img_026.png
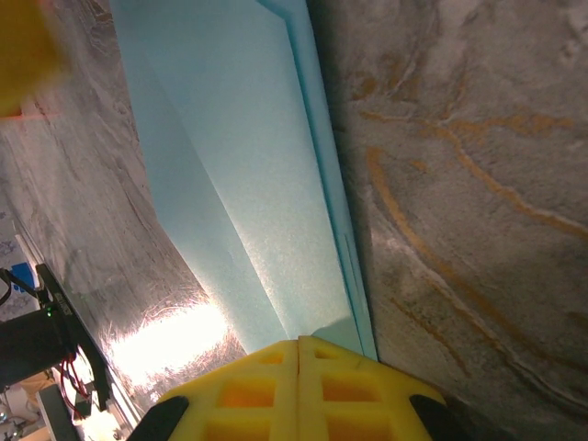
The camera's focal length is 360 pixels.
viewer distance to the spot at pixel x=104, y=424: 39 cm.
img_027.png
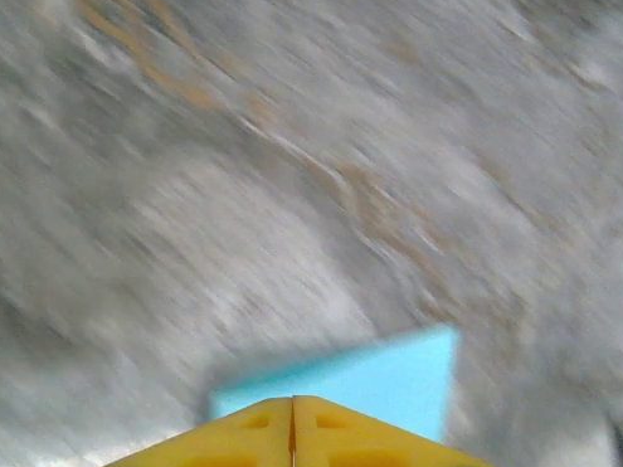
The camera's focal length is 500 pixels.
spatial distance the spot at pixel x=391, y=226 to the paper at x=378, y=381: 5 cm.
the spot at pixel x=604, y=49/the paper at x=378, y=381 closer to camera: The paper at x=378, y=381.
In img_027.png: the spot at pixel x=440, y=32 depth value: 15 cm.
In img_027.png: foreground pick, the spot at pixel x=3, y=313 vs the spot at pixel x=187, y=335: The spot at pixel x=3, y=313.
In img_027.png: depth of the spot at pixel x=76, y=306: 10 cm.
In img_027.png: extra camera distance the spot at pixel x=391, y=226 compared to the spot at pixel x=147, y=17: 5 cm.
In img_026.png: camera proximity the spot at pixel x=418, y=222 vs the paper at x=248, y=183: The spot at pixel x=418, y=222.
